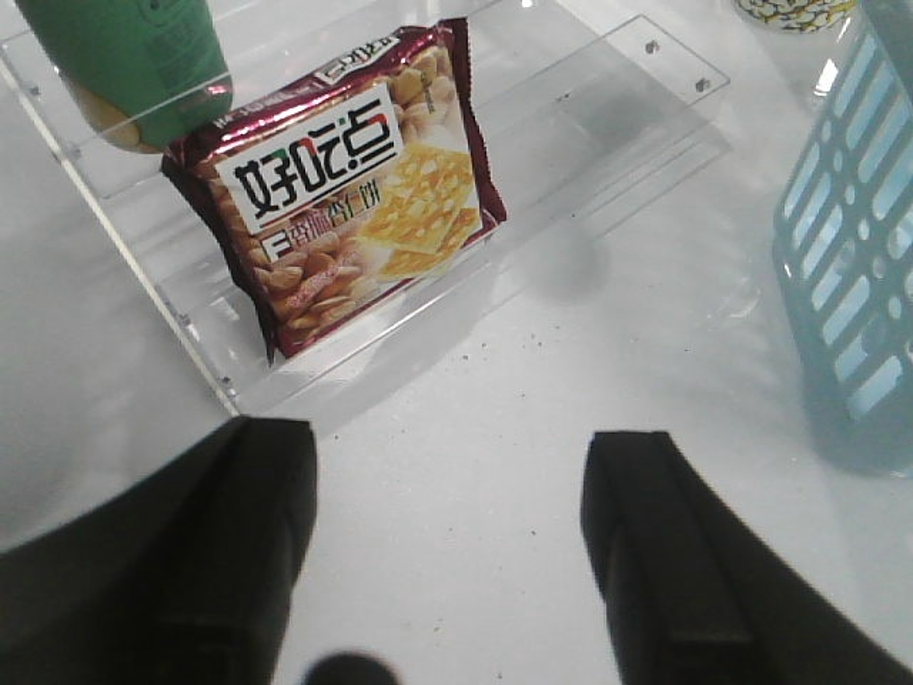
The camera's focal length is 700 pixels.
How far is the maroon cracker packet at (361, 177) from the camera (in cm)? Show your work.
Real size ≈ 13.4 cm
Endpoints: (224, 254), (473, 115)
Apparent size = √((473 − 224)² + (254 − 115)²) = 285 px
Distance = focal length × real size / apparent size = 700 × 13.4 / 285 = 32.9 cm
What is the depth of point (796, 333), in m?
0.376
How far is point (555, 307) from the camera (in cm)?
38.8
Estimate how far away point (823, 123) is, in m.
0.334
